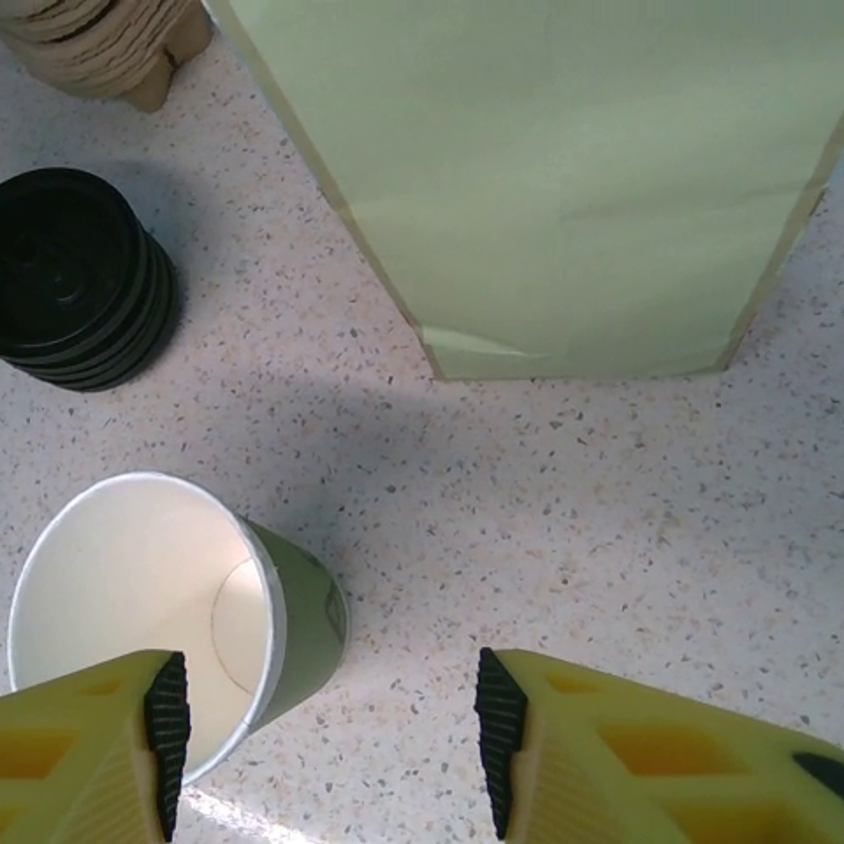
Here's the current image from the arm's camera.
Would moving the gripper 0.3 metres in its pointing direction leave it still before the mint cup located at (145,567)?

No.

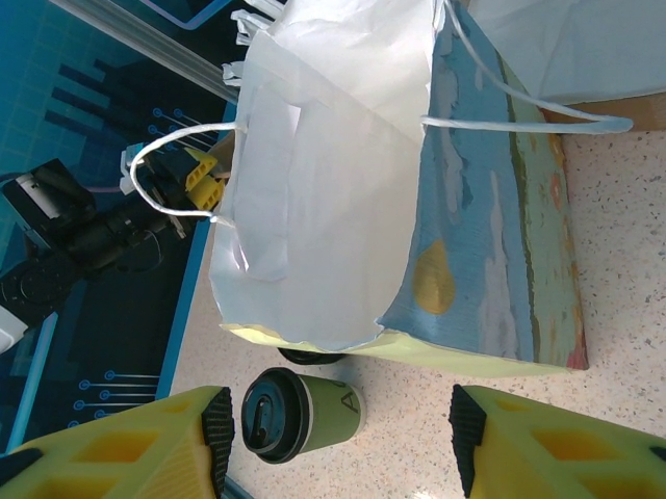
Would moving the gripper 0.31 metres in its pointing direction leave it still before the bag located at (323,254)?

No.

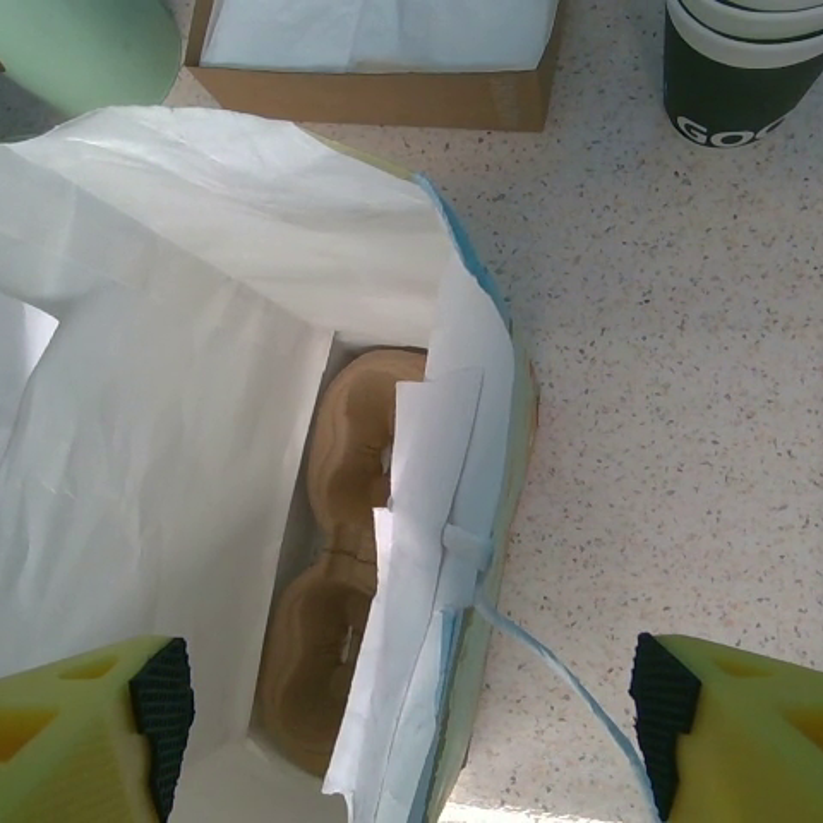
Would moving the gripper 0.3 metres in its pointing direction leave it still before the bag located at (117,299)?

No.

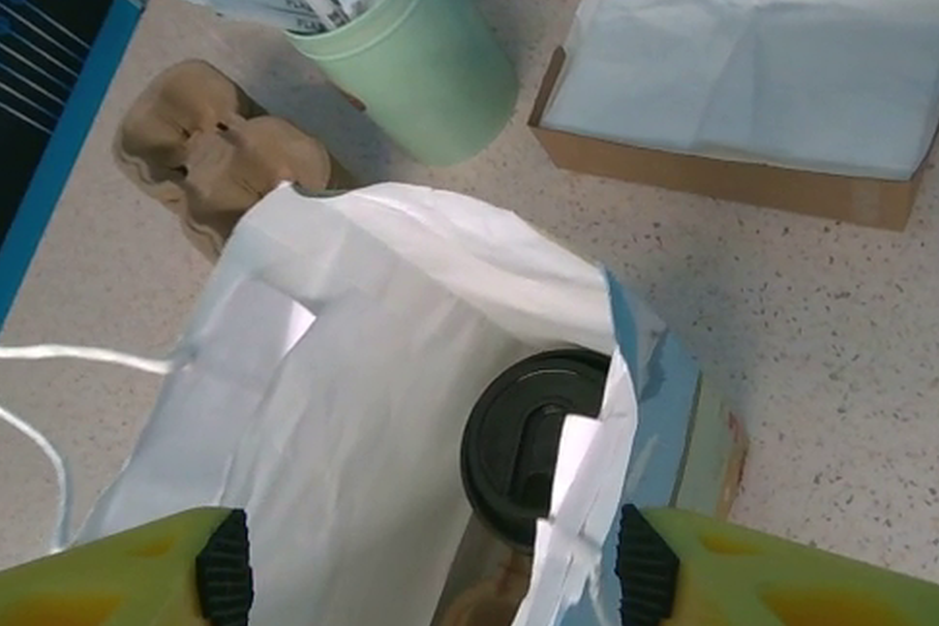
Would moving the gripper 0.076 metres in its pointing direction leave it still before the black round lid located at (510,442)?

Yes.

